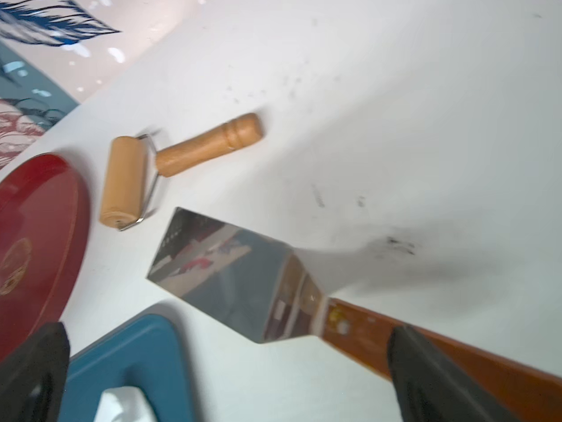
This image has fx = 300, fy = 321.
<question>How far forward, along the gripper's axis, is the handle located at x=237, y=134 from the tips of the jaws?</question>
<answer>0.204 m</answer>
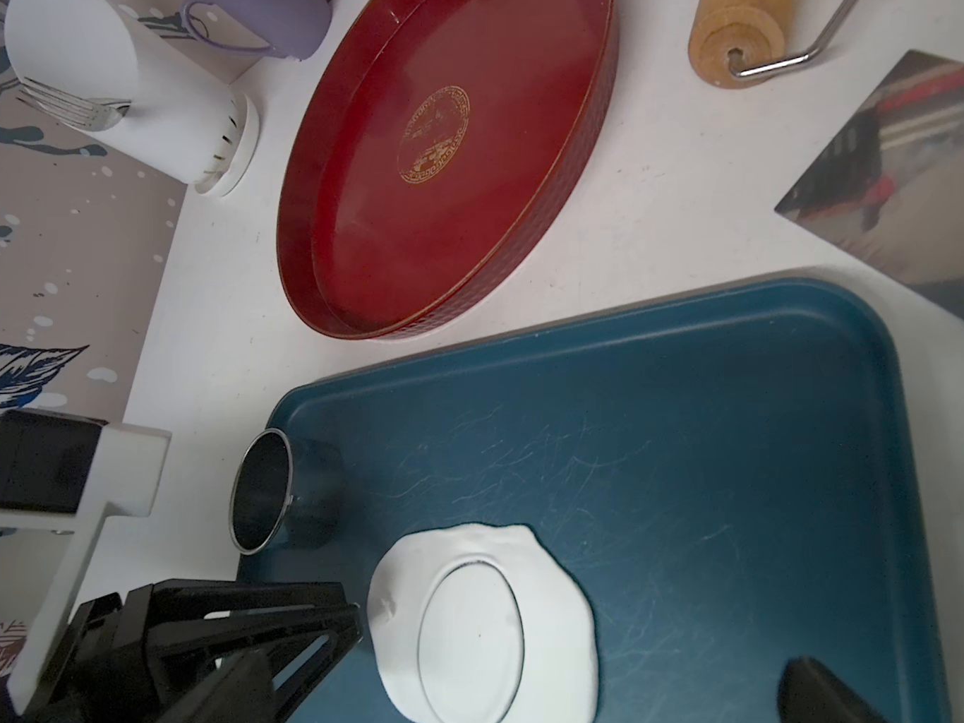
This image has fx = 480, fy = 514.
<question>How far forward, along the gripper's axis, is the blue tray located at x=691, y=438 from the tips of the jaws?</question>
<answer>0.104 m</answer>
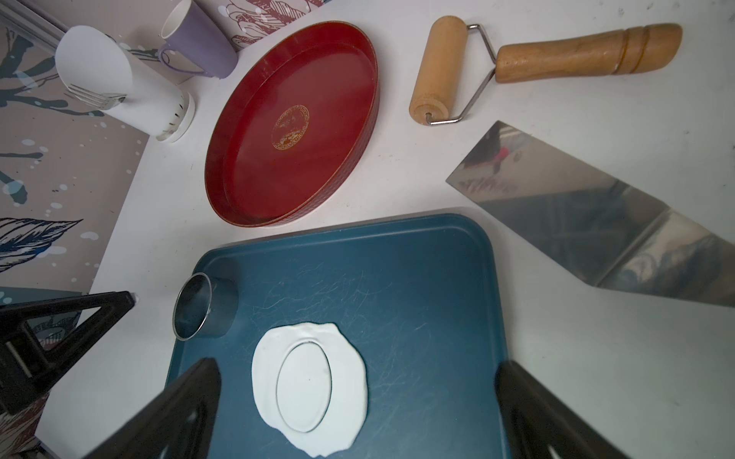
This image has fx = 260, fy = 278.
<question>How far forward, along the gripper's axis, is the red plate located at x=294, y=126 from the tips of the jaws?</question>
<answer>0.331 m</answer>
